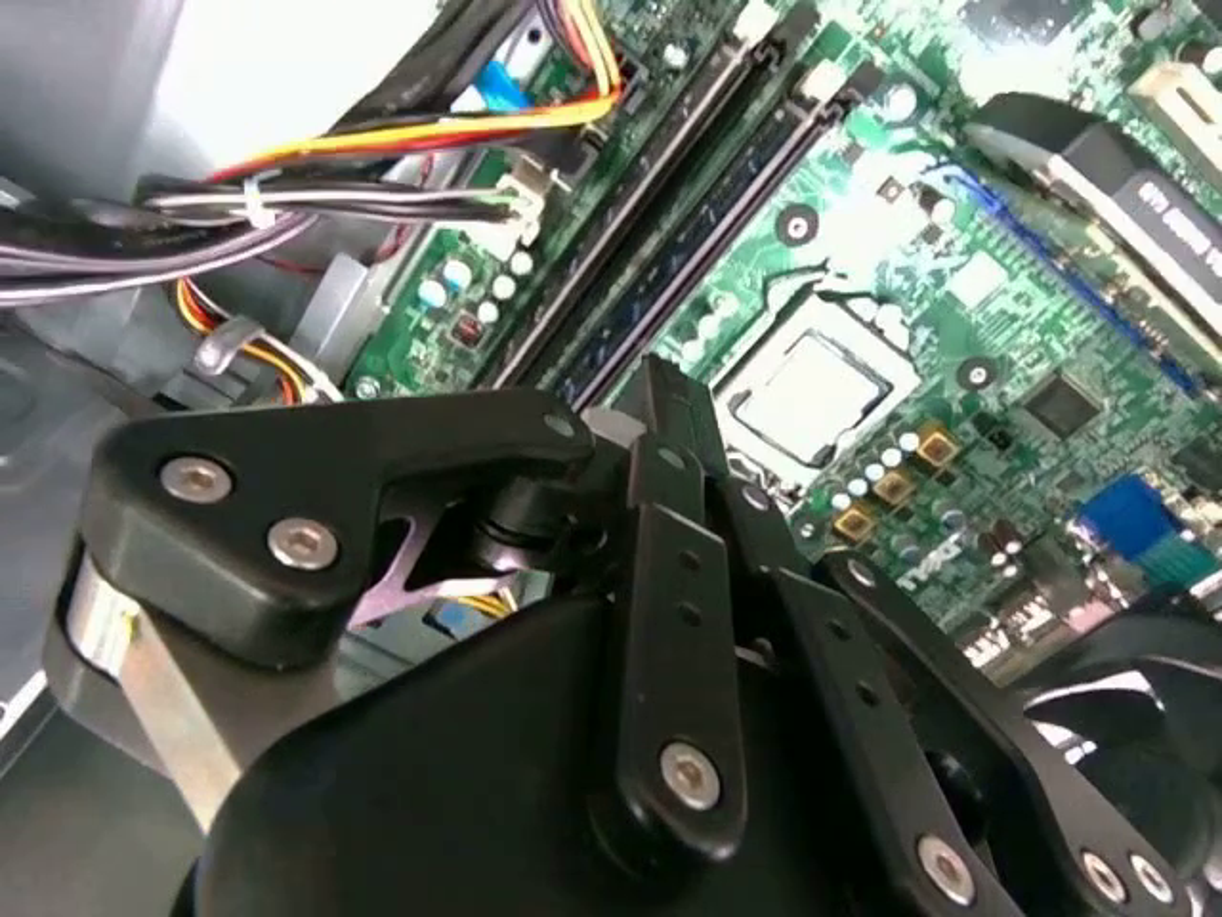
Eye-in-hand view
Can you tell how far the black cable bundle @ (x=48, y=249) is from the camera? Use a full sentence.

The black cable bundle @ (x=48, y=249) has a depth from the camera of 5.5 inches.

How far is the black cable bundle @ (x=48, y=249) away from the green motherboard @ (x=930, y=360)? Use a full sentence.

The distance from the black cable bundle @ (x=48, y=249) to the green motherboard @ (x=930, y=360) is 8.7 inches.

